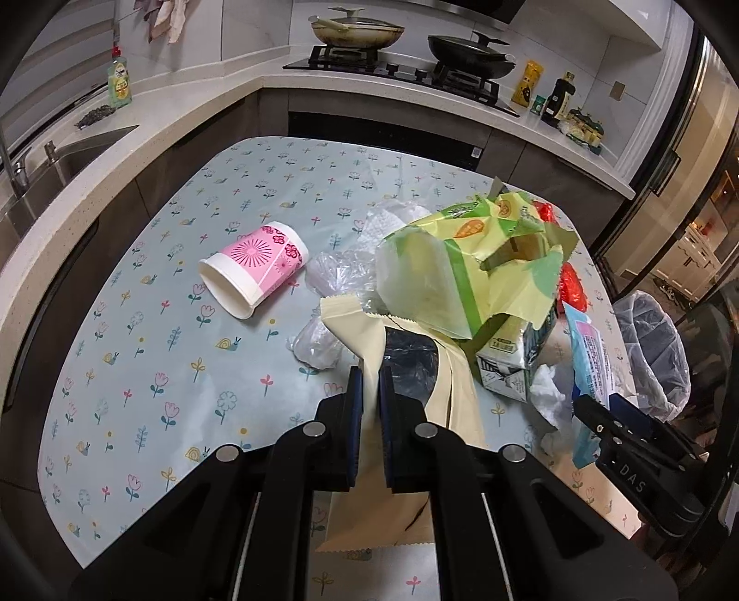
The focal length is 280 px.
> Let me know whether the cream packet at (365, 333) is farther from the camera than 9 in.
No
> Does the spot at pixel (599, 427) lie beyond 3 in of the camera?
Yes
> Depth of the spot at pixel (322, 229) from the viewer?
12.2 in
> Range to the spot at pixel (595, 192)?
28.4 in
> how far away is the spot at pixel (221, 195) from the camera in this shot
13.1 in
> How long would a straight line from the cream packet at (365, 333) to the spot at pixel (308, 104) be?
31.2 in
